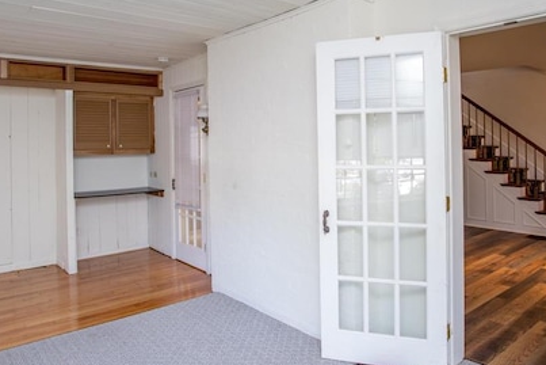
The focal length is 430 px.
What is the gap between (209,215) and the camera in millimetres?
4744

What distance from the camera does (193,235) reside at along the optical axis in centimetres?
544

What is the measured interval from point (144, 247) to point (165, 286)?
1.85 m

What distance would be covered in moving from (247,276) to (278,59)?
1.96 metres

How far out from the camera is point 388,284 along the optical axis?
2859 millimetres

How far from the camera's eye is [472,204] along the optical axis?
7.38m

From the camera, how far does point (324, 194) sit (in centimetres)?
294

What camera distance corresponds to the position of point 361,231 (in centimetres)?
292

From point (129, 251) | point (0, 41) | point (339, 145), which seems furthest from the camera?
point (129, 251)

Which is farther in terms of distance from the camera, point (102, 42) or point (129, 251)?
point (129, 251)

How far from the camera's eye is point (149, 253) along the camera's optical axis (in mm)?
6158

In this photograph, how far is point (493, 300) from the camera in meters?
3.96

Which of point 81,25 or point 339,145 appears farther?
point 81,25

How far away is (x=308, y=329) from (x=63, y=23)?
3.16 m

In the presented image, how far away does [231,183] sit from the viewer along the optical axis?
4146 mm

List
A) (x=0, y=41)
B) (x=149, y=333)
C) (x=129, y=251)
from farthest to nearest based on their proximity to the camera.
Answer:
1. (x=129, y=251)
2. (x=0, y=41)
3. (x=149, y=333)

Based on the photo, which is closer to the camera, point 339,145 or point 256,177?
point 339,145

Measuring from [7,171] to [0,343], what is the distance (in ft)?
8.16

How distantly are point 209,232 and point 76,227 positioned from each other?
1937mm

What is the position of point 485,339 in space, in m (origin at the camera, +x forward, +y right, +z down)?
(3.21, 1.57, 1.15)

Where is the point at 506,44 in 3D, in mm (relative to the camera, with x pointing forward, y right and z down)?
(4773, 2725, -1613)

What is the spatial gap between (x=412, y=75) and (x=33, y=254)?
5022 mm

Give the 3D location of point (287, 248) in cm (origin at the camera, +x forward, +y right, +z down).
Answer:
(352, 13, 52)
